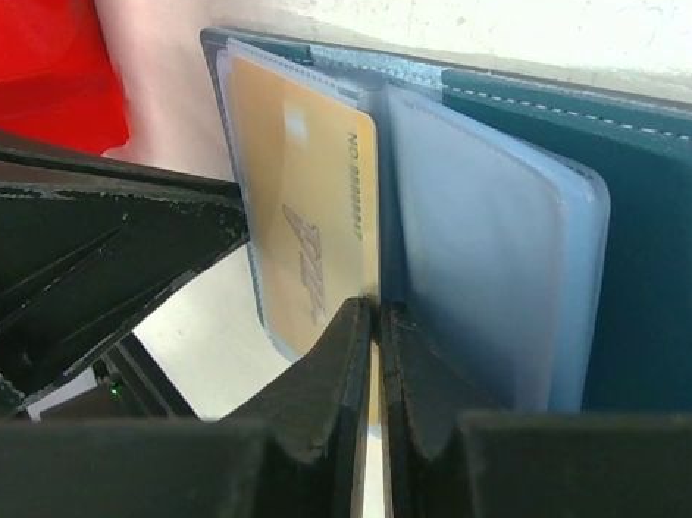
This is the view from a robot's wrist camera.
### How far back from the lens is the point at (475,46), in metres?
Approx. 0.110 m.

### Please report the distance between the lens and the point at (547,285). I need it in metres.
Approx. 0.103 m.

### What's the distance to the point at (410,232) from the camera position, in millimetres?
Approx. 135 mm.

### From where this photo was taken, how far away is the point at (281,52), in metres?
Approx. 0.159 m.

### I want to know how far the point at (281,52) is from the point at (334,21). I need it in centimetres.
Approx. 2.3 cm.

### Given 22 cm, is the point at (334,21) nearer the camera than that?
Yes.

